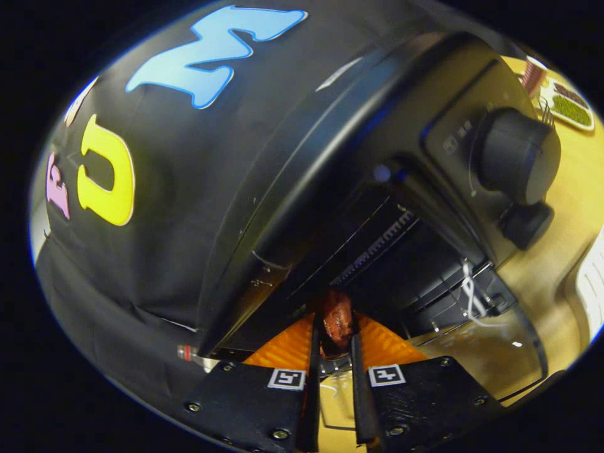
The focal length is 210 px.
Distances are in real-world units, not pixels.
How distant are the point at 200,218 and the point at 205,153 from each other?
0.163 metres

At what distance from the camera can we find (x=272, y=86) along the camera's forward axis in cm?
27.2

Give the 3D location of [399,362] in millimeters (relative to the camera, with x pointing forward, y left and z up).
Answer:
(63, -41, -70)

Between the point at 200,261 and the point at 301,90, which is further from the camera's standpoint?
the point at 200,261

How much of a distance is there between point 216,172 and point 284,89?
0.221 meters

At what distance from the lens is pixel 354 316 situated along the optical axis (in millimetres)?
113

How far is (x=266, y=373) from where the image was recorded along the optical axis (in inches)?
2.32

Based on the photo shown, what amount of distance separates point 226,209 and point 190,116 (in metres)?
0.243

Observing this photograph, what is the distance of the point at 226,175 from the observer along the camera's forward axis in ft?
1.220

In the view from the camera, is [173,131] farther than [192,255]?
No

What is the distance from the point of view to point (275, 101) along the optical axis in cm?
29.1

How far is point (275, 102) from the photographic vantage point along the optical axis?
29.2 cm

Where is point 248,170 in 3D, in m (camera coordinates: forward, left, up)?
(0.369, 0.107, 0.123)

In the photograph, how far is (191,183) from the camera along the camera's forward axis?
37.2 cm

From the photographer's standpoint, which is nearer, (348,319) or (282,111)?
(348,319)

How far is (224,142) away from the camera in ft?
1.090

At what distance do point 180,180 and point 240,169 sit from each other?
14.2cm
